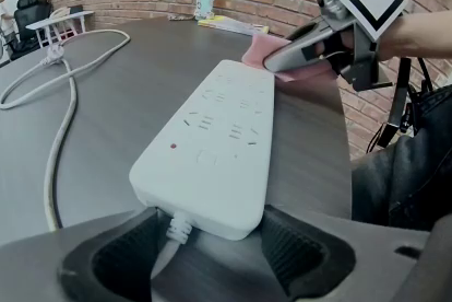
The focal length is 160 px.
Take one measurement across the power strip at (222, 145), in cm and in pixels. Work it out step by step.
Actual size ≈ 7.4 cm
Endpoints: (168, 122), (269, 166)
Size in the image = √((269 - 168)² + (166 - 122)²) = 110 px
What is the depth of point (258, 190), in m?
0.089
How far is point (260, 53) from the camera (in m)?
0.218
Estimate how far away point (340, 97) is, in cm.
27.1
